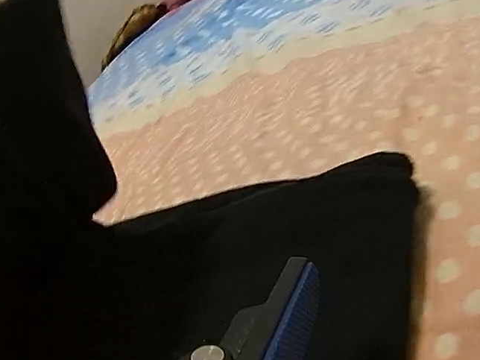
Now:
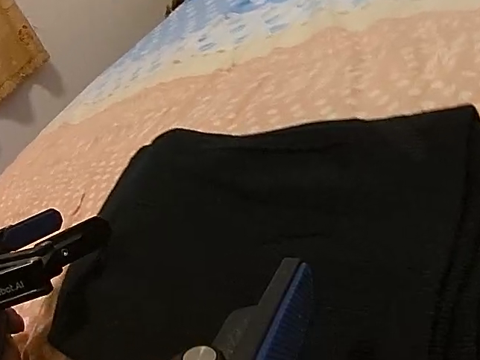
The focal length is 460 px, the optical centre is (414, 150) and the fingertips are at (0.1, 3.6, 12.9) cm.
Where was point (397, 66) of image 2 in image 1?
[303, 105]
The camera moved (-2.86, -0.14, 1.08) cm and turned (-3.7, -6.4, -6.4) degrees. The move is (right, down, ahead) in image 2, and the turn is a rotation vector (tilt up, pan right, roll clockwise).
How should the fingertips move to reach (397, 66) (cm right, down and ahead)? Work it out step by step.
Same point in image 1: (303, 105)
Lens distortion: too large to triangulate
Depth ≈ 35.1 cm
Right of the camera = (x − centre x) × depth ÷ focal length = (397 − 414) × 35.1 ÷ 460 = -1.3 cm
Down from the camera = (y − centre y) × depth ÷ focal length = (66 − 150) × 35.1 ÷ 460 = -6.4 cm
From the fingertips = (right, down, depth) − fingertips = (-1.3, -6.4, 35.1) − (0.1, 3.6, 12.9) = (-1.4, -10.0, 22.2) cm
Between the fingers? no
